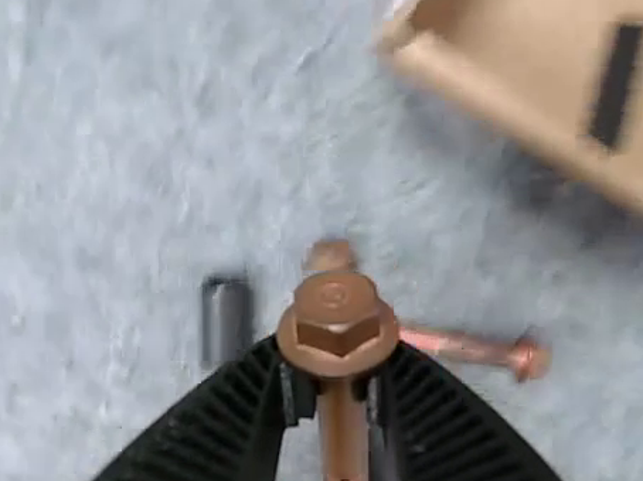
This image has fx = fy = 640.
true distance pixel (x=162, y=89) to pixel (x=109, y=316): 87 mm.
distance camera to pixel (x=166, y=389): 259 mm.
depth difference (pixel (x=282, y=371) farther than pixel (x=231, y=456)): 22 mm.
distance from pixel (x=398, y=160) to pixel (x=166, y=389): 128 mm.
distance pixel (x=282, y=371) to pixel (x=94, y=200): 143 mm.
lens-to-pixel (x=398, y=160) distance: 241 mm.
